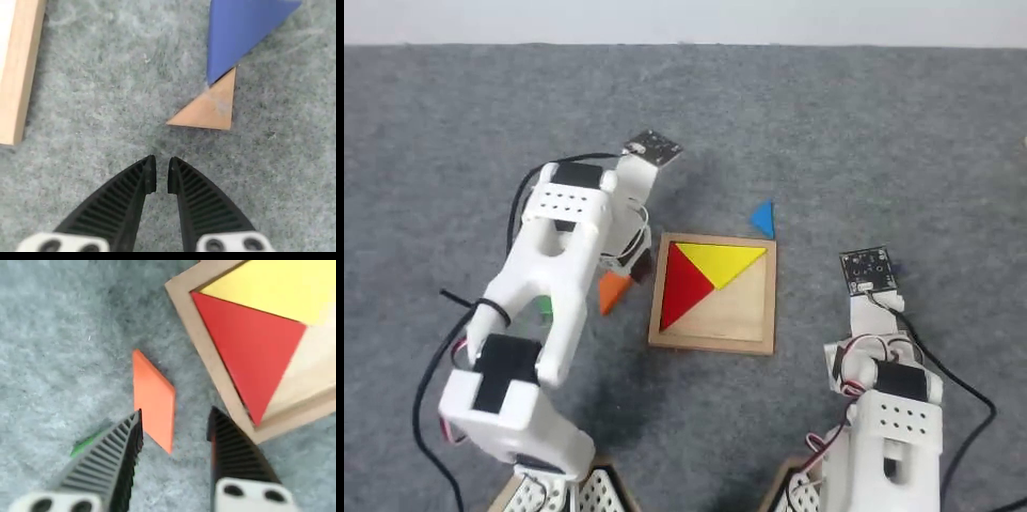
**Depth of the orange parallelogram at 153,398 from the viewer? Answer in centimetres. Round it.**
15

**The surface at 309,395 and the surface at 297,484: which of them is farther from the lens?**
surface at 297,484

**Find the depth of the surface at 90,316. Answer in centimetres. Round it.**
14

**What's the range from the camera to the surface at 71,327? Answer in centimetres. Round it.**
15

**What's the camera's distance to the surface at 82,300? Answer in centimetres. Round it.**
14

